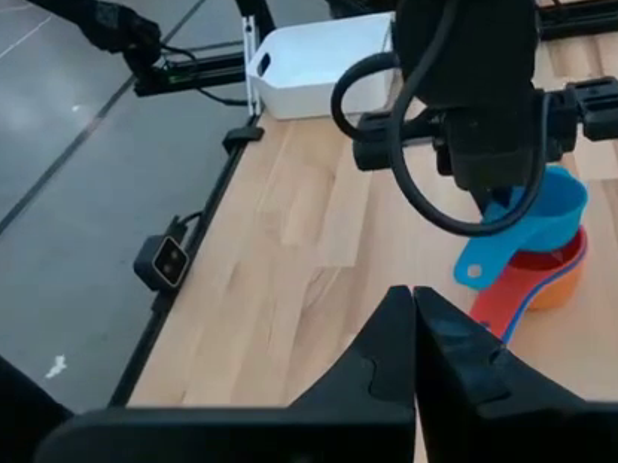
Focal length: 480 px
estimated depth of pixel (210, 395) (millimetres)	447
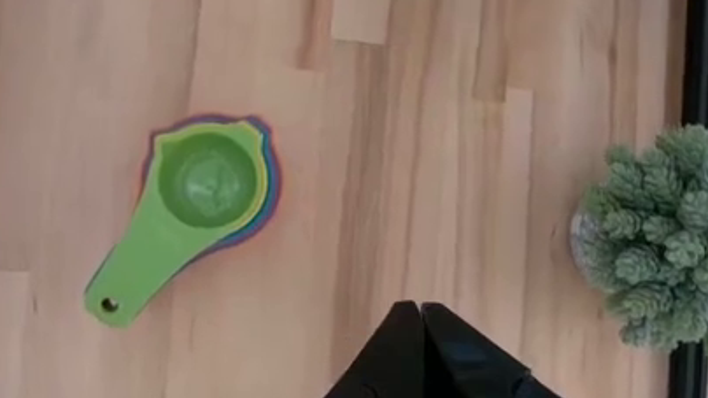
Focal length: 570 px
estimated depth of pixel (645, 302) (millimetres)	334
